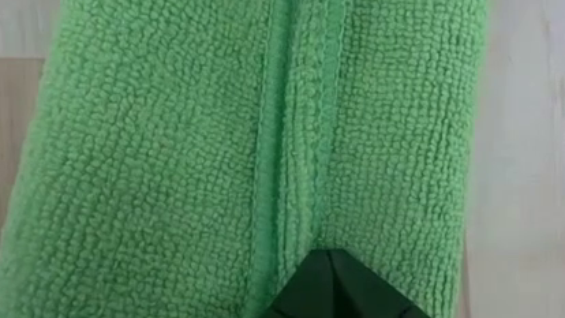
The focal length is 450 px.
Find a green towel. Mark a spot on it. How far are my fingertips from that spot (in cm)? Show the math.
Where the fingertips would meet: pixel (324, 267), depth ≈ 10.9 cm
Green towel: pixel (253, 126), depth ≈ 10.9 cm
Ahead = object depth − fingertip depth = 10.9 − 10.9 = 0.0 cm
Right of the fingertips ≈ -1.7 cm
Down from the fingertips ≈ -3.4 cm
Straight-line distance = √(ahead² + right² + down²) = √(0.0² + (-1.7)² + (-3.4)²) = 3.8 cm
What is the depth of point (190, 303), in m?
0.102
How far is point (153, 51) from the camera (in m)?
0.104
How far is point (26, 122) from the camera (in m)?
0.104
